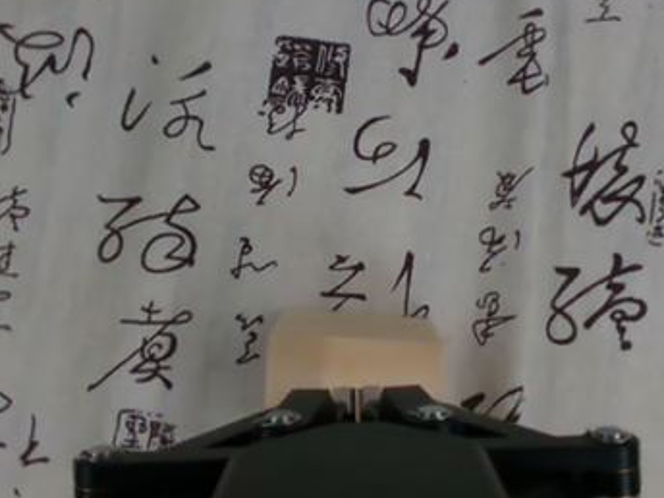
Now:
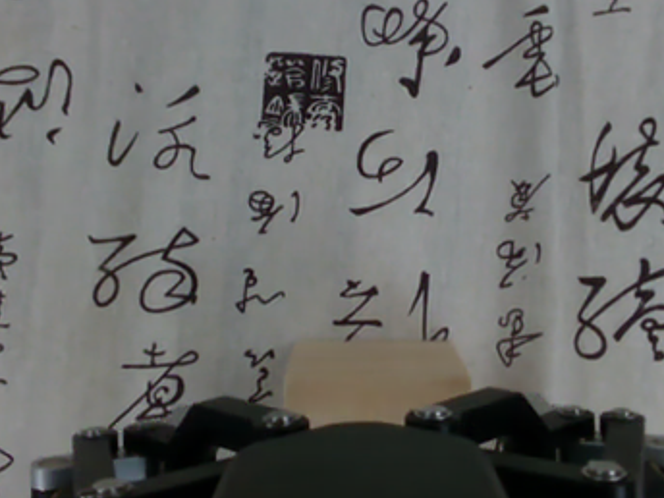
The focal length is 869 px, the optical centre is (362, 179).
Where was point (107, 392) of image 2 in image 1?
[104, 345]
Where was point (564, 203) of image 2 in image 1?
[545, 195]
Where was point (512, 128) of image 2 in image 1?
[502, 122]
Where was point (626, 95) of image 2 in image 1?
[610, 98]
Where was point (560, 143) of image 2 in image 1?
[546, 139]
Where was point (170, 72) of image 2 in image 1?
[185, 47]
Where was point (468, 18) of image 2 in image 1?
[467, 16]
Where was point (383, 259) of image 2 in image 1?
[371, 237]
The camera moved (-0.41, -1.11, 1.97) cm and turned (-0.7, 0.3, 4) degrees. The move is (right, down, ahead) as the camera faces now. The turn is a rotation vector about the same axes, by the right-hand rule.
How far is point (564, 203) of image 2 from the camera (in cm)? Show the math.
Same point in image 1: (545, 195)
Lens distortion: small
Corrected for the turn = (545, 195) rotated by (0.7, -0.3, -4) degrees = (541, 172)
Disparity in y = 172 − 203 = -31 px
Pixels from centre = 172 − 179 = -7 px
Depth = (focal length × move down − pixels from centre × move ahead) / disparity = (869 × (-1.11) − (-7) × 1.97) / (-31) = (-964.59 − (-13.79)) / (-31) = -950.8 / (-31) = 30.7 cm
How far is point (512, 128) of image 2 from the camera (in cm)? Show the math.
Same point in image 1: (502, 122)
Lens distortion: small
Corrected for the turn = (502, 122) rotated by (0.7, -0.3, -4) degrees = (493, 102)
Disparity in y = 102 − 128 = -26 px
Pixels from centre = 102 − 179 = -77 px
Depth = (focal length × move down − pixels from centre × move ahead) / disparity = (869 × (-1.11) − (-77) × 1.97) / (-26) = (-964.59 − (-151.69)) / (-26) = -812.9 / (-26) = 31.3 cm
